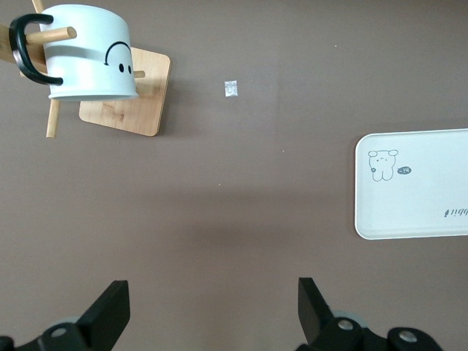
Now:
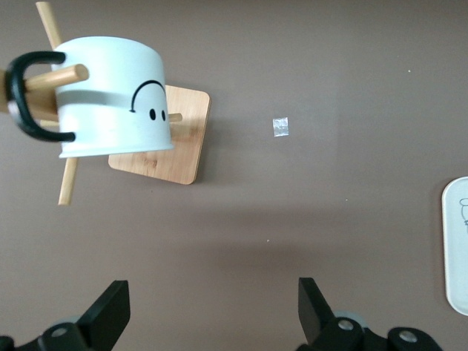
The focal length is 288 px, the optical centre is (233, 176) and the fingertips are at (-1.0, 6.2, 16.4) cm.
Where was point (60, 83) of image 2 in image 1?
[54, 39]
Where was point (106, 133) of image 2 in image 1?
[86, 79]
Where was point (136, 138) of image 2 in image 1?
[109, 84]
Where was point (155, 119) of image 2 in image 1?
[123, 72]
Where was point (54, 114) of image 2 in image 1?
[43, 64]
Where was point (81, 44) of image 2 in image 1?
[65, 9]
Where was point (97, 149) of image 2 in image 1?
[79, 91]
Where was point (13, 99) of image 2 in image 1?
[17, 49]
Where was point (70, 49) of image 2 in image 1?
[56, 13]
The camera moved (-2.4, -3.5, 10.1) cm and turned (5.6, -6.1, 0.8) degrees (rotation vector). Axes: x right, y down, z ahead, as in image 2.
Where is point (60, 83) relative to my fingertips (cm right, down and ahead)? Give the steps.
Match in image 1: (54, 39)
Lens distortion: small
Corrected for the turn = (54, 39) rotated by (-5.6, 6.1, -0.8) degrees = (98, 81)
Parallax in x = 98 − 60 = 38 px
Pixels from centre = 98 − 233 = -135 px
Depth = (focal length × move right − pixels from centre × move ahead) / parallax = (288 × (-2.4) − (-135) × 10.1) / 38 = (-691.2 − (-1363.5)) / 38 = 672.3 / 38 = 17.7 cm
Right of the camera ≈ -10.8 cm
Down from the camera ≈ -5.8 cm
From the fingertips = (right, down, depth) − fingertips = (-10.8, -5.8, 17.7) − (-1.0, 6.2, 16.4) = (-9.8, -12.0, 1.3) cm
Between the fingers? no
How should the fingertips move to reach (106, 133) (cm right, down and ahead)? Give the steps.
Match in image 1: (86, 79)
Lens distortion: small
Corrected for the turn = (86, 79) rotated by (-5.6, 6.1, -0.8) degrees = (125, 115)
Parallax in x = 125 − 106 = 19 px
Pixels from centre = 125 − 233 = -108 px
Depth = (focal length × move right − pixels from centre × move ahead) / parallax = (288 × (-2.4) − (-108) × 10.1) / 19 = (-691.2 − (-1090.8)) / 19 = 399.6 / 19 = 21.0 cm
Right of the camera = (x − centre x) × depth / focal length = (106 − 233) × 21.0 / 288 = -9.3 cm
Down from the camera = (y − centre y) × depth / focal length = (133 − 176) × 21.0 / 288 = -3.1 cm
From the fingertips = (right, down, depth) − fingertips = (-9.3, -3.1, 21.0) − (-1.0, 6.2, 16.4) = (-8.3, -9.3, 4.6) cm
Between the fingers? no
